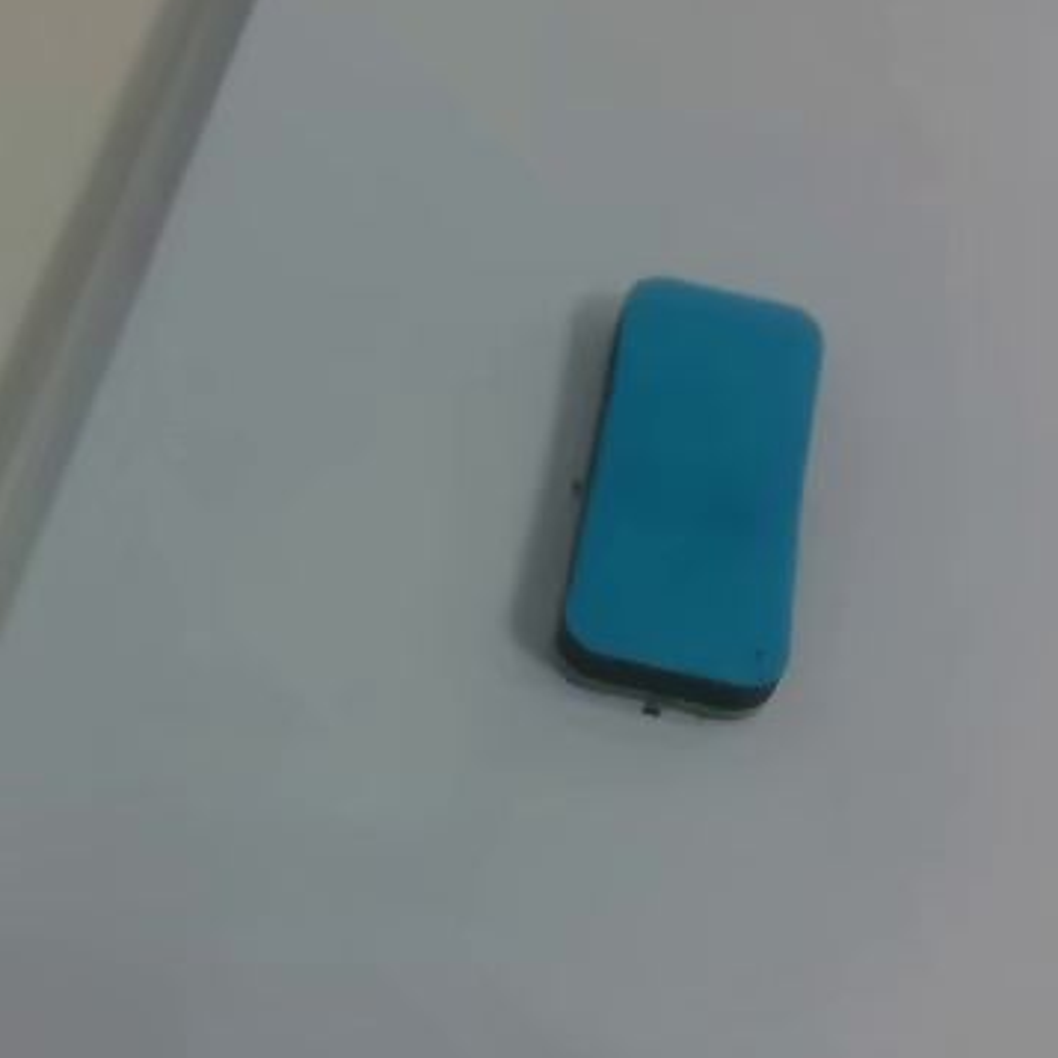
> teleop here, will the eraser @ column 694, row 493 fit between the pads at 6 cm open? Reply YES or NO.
YES
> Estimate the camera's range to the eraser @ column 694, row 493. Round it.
About 39 cm from the camera.
